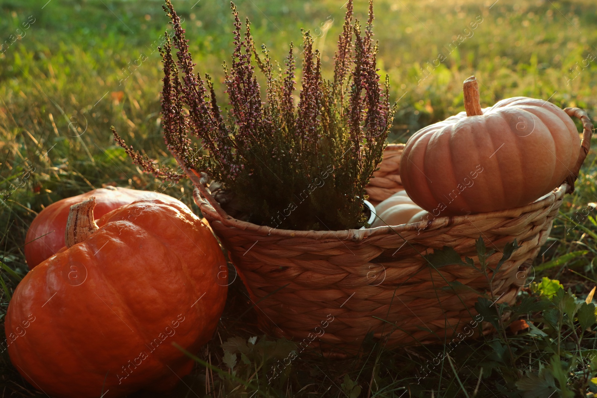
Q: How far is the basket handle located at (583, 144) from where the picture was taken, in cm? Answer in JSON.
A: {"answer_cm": 76.4}
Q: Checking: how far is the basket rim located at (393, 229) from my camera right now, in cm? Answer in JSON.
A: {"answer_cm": 66.1}
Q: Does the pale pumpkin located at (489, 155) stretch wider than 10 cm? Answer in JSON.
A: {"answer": true}
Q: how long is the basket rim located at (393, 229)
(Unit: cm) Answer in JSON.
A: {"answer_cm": 37.6}
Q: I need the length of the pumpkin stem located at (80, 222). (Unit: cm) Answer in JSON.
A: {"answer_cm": 5.7}
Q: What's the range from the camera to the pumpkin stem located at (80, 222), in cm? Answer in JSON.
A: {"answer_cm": 71.6}
